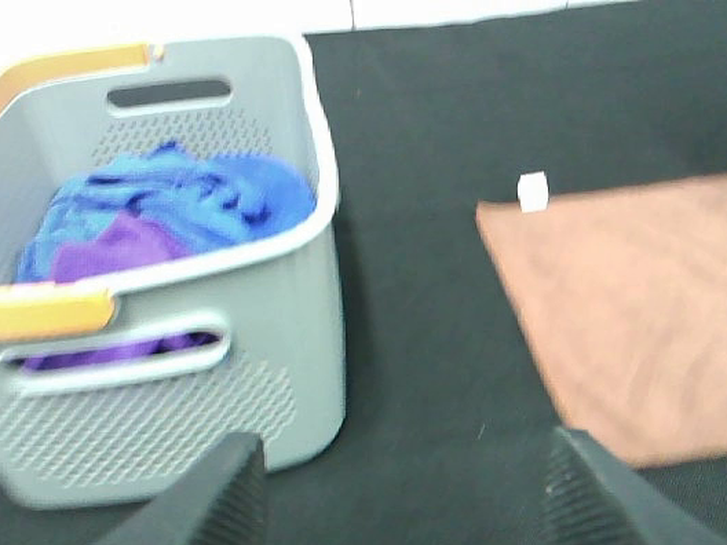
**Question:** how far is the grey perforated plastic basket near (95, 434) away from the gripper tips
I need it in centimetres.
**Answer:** 34.6 cm

